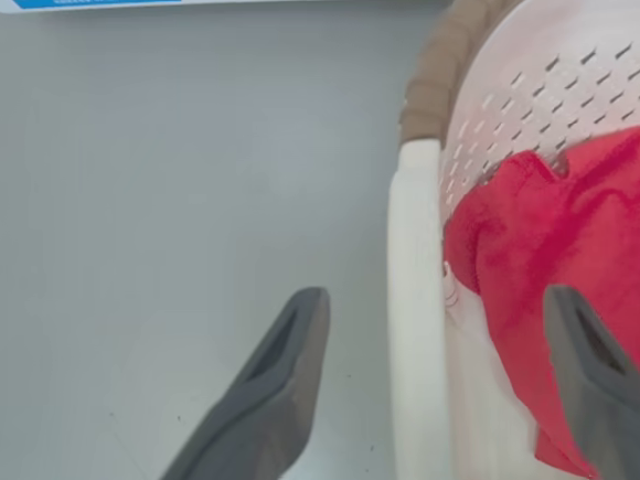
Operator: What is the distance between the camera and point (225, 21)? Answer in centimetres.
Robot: 27.9 cm.
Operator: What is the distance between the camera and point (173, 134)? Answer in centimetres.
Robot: 27.6 cm.
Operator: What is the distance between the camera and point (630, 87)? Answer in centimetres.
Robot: 18.0 cm.
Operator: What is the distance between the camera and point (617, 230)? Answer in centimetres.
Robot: 20.6 cm.
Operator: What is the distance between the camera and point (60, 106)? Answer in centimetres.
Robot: 28.8 cm.
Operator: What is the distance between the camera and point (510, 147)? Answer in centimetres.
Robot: 21.3 cm.
